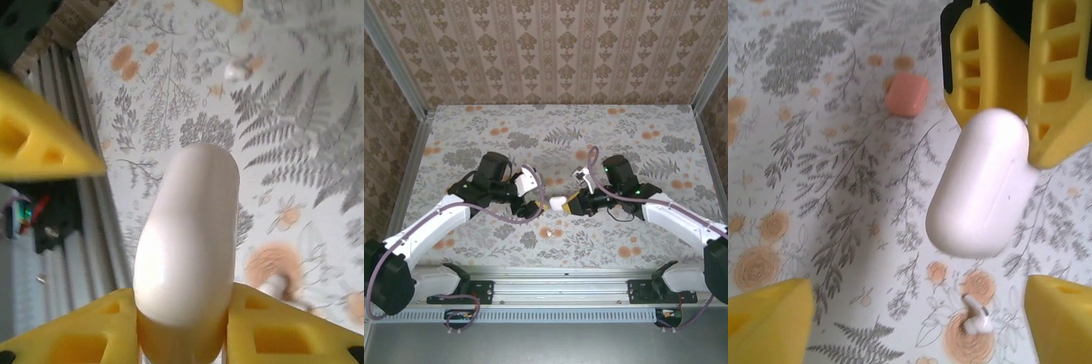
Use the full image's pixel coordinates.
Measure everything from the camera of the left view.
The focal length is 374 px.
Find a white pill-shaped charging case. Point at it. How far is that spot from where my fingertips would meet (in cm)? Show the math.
Where the fingertips would meet: pixel (179, 307), depth ~ 9.3 cm
White pill-shaped charging case: pixel (187, 242), depth ~ 7.4 cm
Forward = object depth - fingertip depth = 7.4 - 9.3 = -1.9 cm
Right of the fingertips ~ 0.1 cm
Down from the fingertips ~ -2.0 cm
Straight-line distance = sqrt(forward**2 + right**2 + down**2) = sqrt((-1.9)**2 + 0.1**2 + (-2.0)**2) = 2.8 cm
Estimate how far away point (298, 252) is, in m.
0.248
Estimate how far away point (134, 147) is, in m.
0.404
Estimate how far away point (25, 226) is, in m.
0.464
